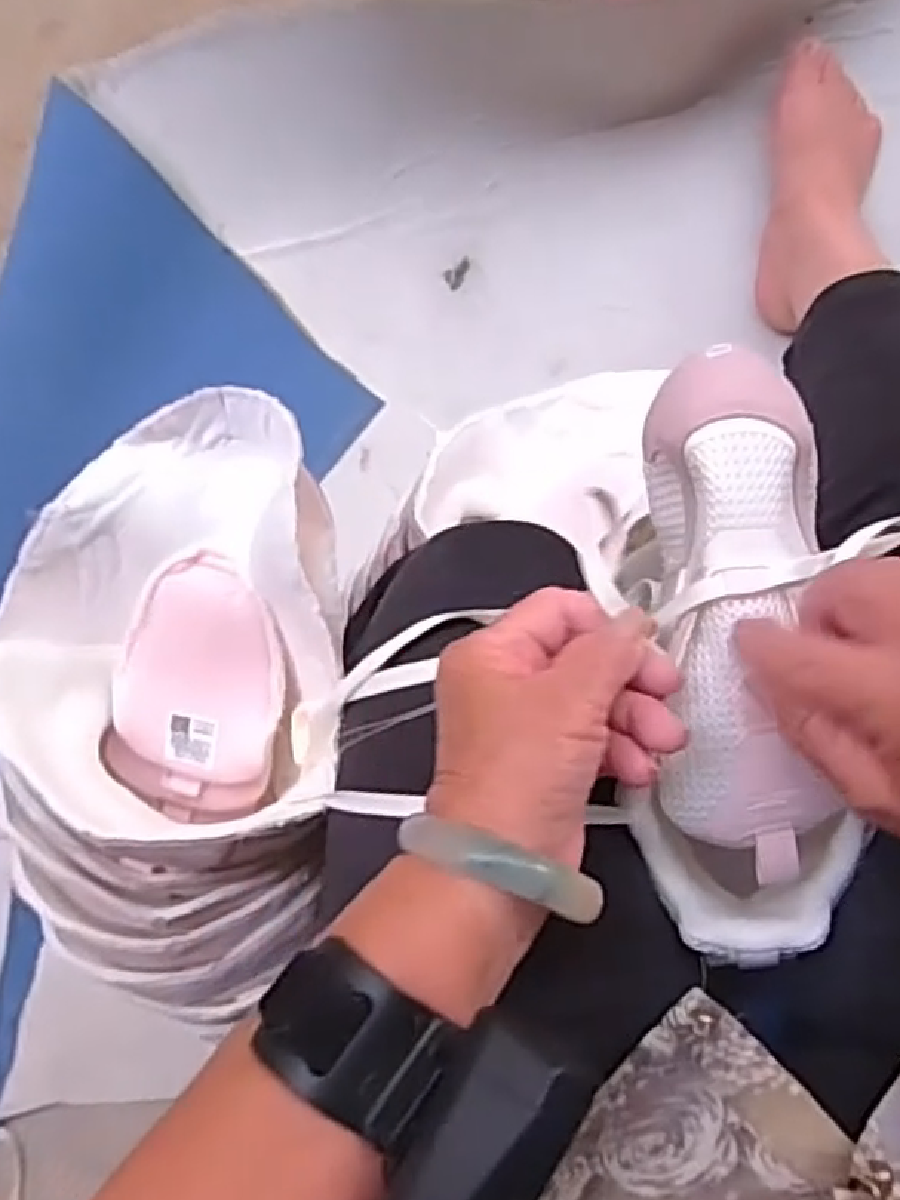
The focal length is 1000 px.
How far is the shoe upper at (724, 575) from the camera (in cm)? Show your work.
Endpoints: (689, 358), (767, 966)
True size ≈ 24.3 cm
Size in pixels = √((767 - 689)² + (966 - 358)²) = 613 px
Distance from the camera = focal length · true size / size in pixels = 1000 · 24.3 / 613 = 39.6 cm
